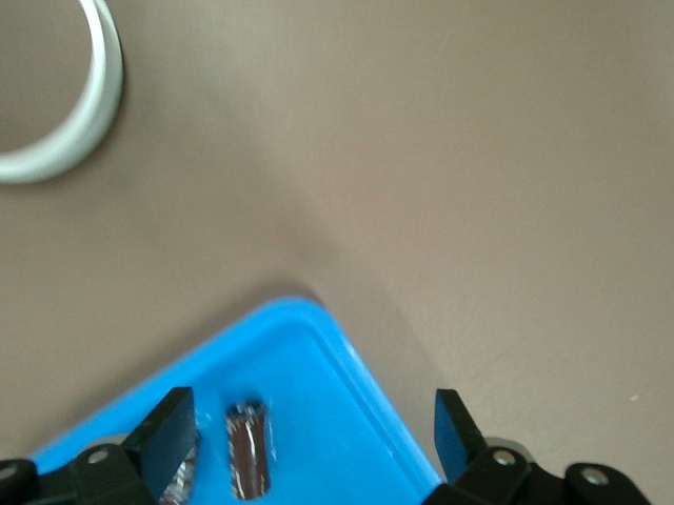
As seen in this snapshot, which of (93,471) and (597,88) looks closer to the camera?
(93,471)

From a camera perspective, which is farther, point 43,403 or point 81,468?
point 43,403

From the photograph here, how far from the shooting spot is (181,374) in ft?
0.88

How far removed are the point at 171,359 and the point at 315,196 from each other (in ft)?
0.53

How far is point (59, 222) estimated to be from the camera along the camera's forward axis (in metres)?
0.29

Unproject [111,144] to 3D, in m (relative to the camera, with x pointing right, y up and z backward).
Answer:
(-0.164, 0.081, -0.290)

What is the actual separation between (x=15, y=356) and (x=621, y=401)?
461 mm

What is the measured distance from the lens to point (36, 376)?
0.30m

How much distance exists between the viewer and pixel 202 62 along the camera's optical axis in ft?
0.95

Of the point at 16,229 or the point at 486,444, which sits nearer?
the point at 486,444

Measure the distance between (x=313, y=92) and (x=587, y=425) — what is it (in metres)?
0.33

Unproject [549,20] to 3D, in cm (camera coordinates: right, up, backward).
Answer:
(15.2, 17.2, -29.4)

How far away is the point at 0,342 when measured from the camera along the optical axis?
0.977 ft

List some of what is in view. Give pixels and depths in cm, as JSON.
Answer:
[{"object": "capacitor", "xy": [250, 461], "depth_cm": 27.2}]

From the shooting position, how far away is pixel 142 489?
0.286ft

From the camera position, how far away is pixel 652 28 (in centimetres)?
29.7

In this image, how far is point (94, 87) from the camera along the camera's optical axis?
10.41 inches

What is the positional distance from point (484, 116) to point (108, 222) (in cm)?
28.5
